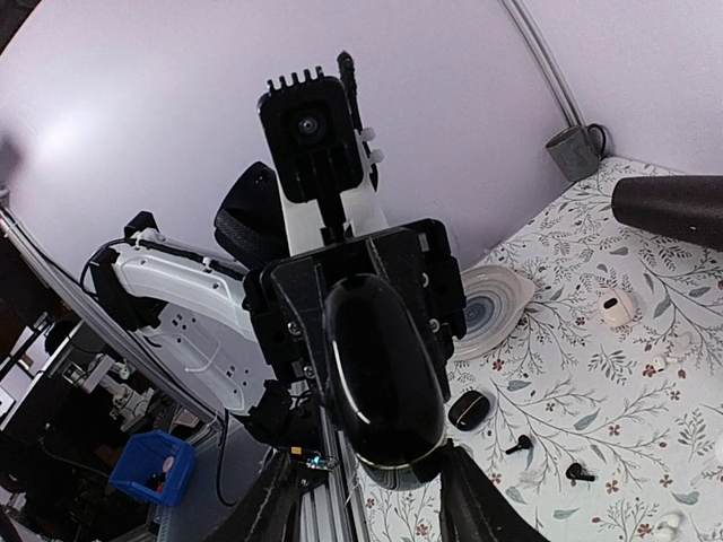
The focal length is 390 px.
Tell me the distance from the viewpoint to pixel (324, 34). Report lengths in centimetres.
Answer:
approx. 56.6 cm
From pixel (324, 34), how far is pixel (669, 119), in centimetres?
Answer:
approx. 58.2 cm
Measure the straight-line distance from pixel (266, 496) to pixel (355, 522). Report lengths in centimetres.
Answer:
approx. 45.7 cm
So how far is pixel (632, 26) from pixel (393, 360), in centimetres?
Answer:
approx. 61.4 cm
Which one's nearer, pixel (266, 496) or pixel (669, 119)?
Answer:
pixel (266, 496)
Please tell me the depth of pixel (355, 522) as seen from the camera. Report lengths in centimetres.
Answer:
approx. 42.8 cm
depth from camera for pixel (393, 360)
Report lengths in centimetres.
Answer:
approx. 7.5 cm
